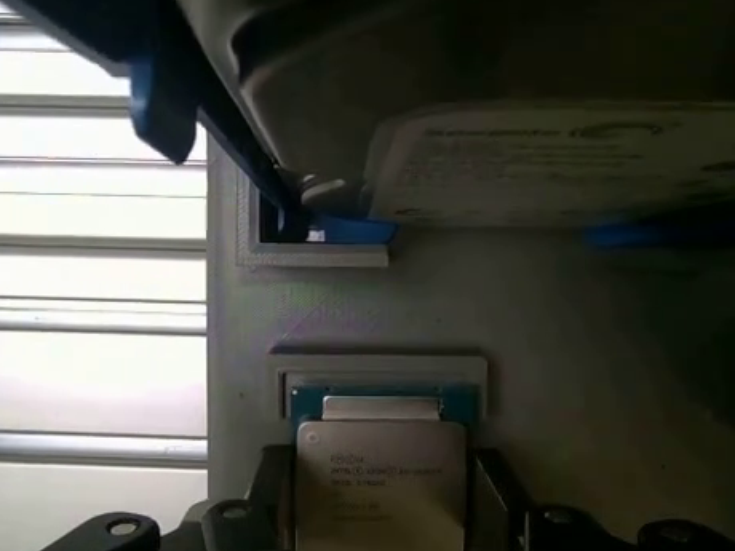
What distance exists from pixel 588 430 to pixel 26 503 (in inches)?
6.48

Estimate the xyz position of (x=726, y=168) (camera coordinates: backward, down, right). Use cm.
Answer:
(-8.1, -1.3, 4.5)

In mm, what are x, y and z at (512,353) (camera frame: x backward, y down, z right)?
(-175, 22, 39)

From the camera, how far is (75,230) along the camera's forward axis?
0.176m

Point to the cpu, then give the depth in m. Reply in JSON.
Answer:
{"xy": [381, 494], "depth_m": 0.144}

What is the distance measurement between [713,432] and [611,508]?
35 millimetres

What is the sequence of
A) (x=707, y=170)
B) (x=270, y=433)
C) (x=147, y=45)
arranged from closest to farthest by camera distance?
(x=147, y=45) < (x=707, y=170) < (x=270, y=433)

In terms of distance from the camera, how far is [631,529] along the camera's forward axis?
0.583 feet

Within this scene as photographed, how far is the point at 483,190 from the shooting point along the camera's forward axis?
0.102m

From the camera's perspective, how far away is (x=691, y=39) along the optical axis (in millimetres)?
39

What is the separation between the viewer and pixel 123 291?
0.580ft

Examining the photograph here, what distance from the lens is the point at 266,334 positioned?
0.172m

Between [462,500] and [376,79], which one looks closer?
[376,79]

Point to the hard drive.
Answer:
(585, 170)

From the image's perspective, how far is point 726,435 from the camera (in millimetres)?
177

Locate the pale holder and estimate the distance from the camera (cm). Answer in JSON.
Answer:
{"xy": [381, 371], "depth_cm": 16.4}

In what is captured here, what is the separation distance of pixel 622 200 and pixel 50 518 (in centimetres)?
17.6

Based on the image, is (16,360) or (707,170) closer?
(707,170)

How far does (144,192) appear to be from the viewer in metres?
0.176
